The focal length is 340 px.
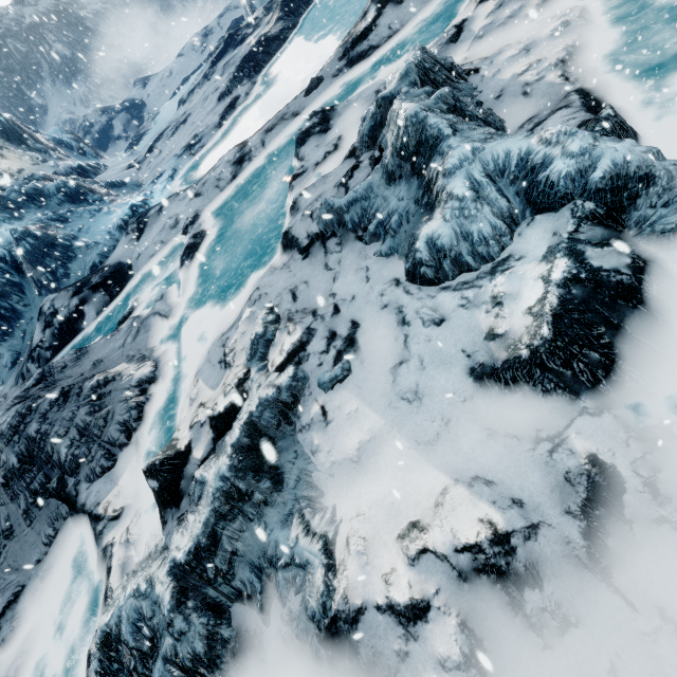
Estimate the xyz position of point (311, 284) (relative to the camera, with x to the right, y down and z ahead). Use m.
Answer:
(-0.46, -0.93, 5.75)

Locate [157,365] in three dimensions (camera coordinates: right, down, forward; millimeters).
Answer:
(-4066, 605, 7586)

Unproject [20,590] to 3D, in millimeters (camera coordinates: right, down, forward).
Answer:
(-5733, 4550, 6105)

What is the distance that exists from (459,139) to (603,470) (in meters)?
3.85

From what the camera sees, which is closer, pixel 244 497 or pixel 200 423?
pixel 244 497

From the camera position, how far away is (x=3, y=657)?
5.65 m

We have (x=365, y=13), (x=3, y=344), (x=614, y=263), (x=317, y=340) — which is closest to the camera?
(x=614, y=263)

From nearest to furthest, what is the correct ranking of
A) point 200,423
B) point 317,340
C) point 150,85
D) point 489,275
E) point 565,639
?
point 565,639, point 489,275, point 317,340, point 200,423, point 150,85

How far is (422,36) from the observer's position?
9219 mm

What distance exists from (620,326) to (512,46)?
19.3ft

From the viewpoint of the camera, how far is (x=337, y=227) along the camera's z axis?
5.72 m

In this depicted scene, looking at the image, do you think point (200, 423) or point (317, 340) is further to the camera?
point (200, 423)

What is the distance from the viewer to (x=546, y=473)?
106 inches

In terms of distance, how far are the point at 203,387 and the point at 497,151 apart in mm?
5599

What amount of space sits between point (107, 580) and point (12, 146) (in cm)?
3882

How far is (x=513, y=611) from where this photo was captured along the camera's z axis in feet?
8.10

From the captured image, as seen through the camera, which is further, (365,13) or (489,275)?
(365,13)

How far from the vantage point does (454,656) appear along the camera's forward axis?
2.49 metres

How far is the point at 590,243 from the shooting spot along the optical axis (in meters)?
3.26

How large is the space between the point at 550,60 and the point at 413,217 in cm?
331

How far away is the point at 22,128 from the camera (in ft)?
94.9

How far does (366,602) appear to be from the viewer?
2.92 m

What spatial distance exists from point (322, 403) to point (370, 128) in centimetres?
480
